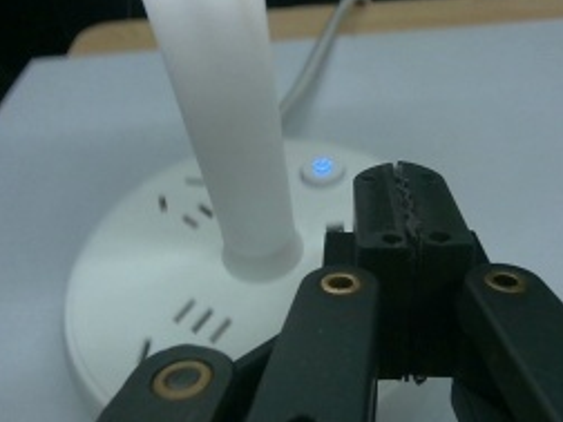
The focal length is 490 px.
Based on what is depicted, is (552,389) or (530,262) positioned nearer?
(552,389)

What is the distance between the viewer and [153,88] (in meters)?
0.29

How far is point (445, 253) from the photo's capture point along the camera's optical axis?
73 millimetres

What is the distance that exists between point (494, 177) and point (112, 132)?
19.3 cm

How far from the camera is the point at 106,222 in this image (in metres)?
0.17

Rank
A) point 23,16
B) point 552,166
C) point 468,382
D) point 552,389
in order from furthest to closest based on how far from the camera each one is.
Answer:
point 23,16 > point 552,166 > point 468,382 > point 552,389

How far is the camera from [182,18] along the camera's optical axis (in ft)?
0.30

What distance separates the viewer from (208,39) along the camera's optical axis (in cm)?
9.3

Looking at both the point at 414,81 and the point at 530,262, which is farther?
the point at 414,81

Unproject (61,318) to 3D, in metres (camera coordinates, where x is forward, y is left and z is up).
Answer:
(0.186, 0.077, -0.038)

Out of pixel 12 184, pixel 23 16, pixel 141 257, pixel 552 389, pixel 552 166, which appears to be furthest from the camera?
pixel 23 16

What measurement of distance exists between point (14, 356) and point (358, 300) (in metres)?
0.15

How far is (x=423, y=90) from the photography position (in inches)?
10.27

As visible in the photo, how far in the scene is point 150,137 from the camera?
10.16 inches

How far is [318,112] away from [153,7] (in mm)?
170

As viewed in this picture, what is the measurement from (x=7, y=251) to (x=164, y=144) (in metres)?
0.08

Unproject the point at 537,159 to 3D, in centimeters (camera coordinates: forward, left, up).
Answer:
(21.2, -12.0, 2.4)

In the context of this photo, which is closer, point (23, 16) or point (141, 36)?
point (141, 36)

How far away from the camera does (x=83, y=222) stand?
220 mm

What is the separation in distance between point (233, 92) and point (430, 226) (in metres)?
0.05

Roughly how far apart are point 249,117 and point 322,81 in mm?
181

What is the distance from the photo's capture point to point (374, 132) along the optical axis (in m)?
0.24

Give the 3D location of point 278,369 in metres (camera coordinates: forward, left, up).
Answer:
(0.056, 0.000, -0.018)
